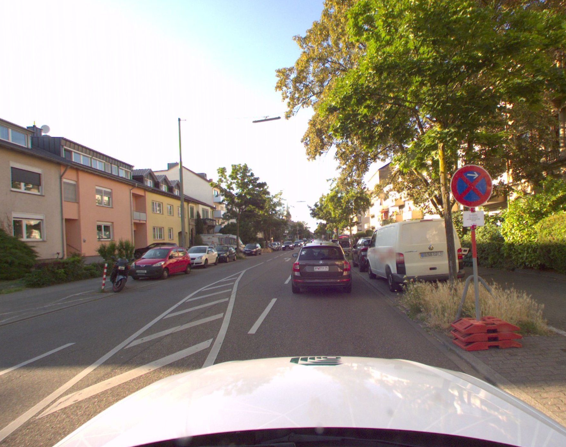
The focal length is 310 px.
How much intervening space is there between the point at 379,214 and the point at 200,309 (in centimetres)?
6054

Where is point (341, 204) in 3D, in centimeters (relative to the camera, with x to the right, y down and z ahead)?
(462, -140, 2373)

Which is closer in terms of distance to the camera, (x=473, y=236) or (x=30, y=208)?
(x=473, y=236)

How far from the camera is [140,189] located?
35428mm

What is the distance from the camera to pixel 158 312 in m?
7.27

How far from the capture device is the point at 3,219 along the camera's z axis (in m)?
20.3

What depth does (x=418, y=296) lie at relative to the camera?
5.90 metres

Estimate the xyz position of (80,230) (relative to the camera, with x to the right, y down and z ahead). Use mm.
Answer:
(-15741, 624, 26202)

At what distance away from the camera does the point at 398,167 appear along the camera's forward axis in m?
7.82

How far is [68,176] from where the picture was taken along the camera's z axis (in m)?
25.6

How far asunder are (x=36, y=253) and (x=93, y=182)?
11176 mm

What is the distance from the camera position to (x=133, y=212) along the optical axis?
33389mm

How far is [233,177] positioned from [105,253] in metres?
11.8

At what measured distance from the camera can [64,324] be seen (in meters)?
6.96

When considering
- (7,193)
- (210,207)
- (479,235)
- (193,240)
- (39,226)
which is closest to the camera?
(479,235)

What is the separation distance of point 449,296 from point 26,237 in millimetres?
25592

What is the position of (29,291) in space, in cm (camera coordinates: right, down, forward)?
(-948, 257, 1263)

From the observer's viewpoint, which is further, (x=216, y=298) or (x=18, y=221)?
(x=18, y=221)

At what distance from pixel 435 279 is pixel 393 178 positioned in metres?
15.0

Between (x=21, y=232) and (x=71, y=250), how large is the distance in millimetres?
3222

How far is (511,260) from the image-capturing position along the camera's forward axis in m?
10.3

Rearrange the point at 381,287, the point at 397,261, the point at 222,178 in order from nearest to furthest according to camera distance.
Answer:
the point at 397,261
the point at 381,287
the point at 222,178

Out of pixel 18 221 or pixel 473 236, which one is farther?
pixel 18 221
